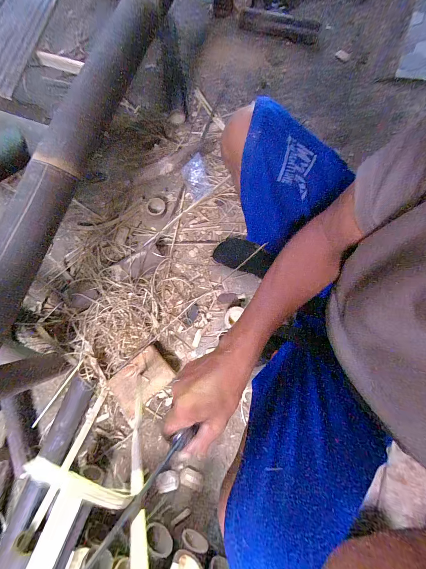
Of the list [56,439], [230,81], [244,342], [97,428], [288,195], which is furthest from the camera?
[230,81]

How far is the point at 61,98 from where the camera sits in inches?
26.88

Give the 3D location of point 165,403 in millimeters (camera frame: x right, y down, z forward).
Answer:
(-142, 329, 696)

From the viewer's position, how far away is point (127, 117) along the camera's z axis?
2.388 ft

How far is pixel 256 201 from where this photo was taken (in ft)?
1.59

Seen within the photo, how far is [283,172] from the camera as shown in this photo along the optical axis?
1.401ft

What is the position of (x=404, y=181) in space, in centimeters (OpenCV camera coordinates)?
(16.6, -9.2, 21.2)

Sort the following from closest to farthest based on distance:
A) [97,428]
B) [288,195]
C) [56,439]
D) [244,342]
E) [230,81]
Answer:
1. [244,342]
2. [288,195]
3. [56,439]
4. [97,428]
5. [230,81]

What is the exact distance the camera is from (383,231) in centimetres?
23.8

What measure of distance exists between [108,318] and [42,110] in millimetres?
752

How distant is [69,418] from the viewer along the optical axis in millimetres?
614

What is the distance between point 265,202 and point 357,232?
24.6cm

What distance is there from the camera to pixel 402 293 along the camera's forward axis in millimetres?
236

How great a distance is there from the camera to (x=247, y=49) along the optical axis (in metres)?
0.75

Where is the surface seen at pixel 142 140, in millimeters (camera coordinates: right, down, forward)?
(-246, -499, 729)

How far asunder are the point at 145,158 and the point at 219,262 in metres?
0.43

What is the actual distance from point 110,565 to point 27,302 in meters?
0.65

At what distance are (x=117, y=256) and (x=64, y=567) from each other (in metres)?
0.74

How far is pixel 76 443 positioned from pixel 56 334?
0.30 m

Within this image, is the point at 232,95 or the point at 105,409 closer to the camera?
the point at 105,409

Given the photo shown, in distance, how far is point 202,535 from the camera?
0.66 meters

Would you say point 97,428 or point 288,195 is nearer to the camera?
point 288,195

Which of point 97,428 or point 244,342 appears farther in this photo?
point 97,428
